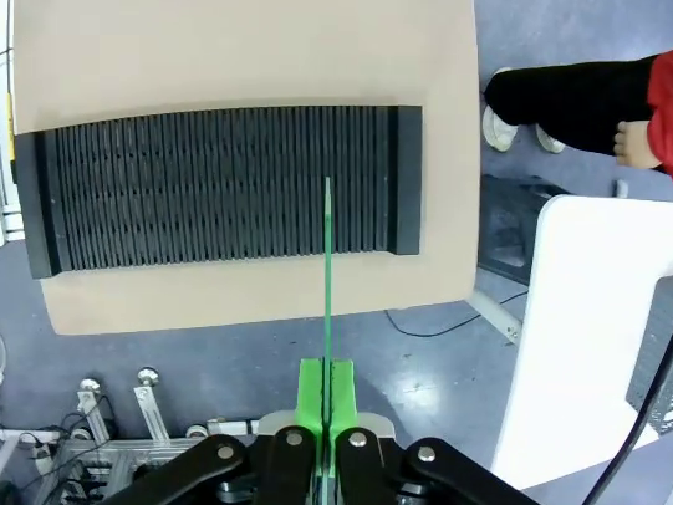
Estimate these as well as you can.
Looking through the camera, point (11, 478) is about 153.9 cm away.
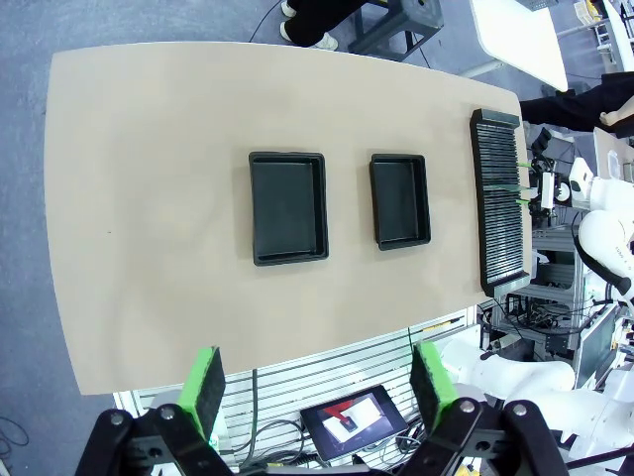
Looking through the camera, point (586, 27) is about 218.3 cm away.
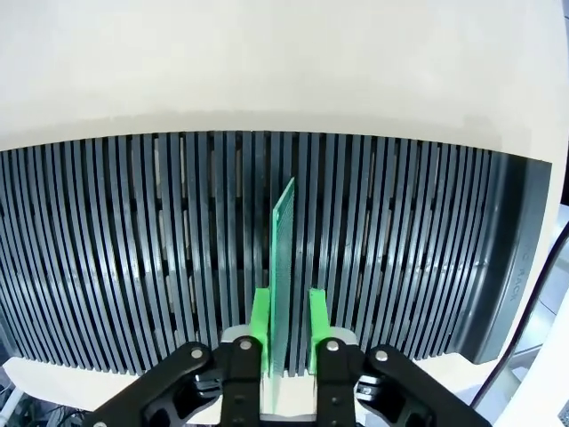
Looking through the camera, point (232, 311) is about 20.4 cm away.
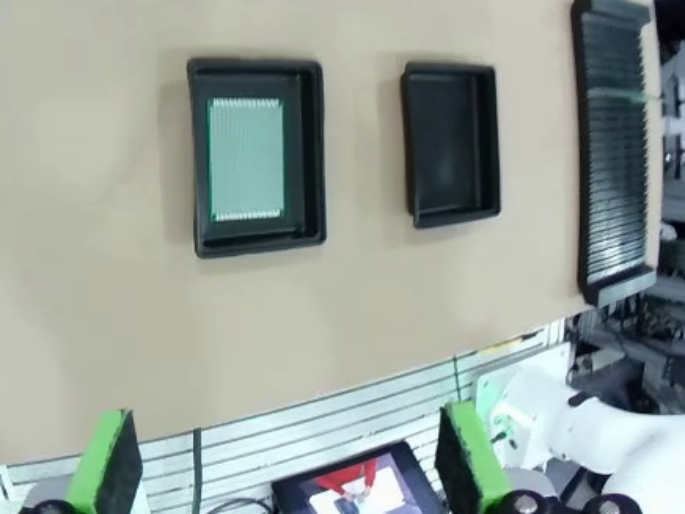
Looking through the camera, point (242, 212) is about 56.3 cm away.
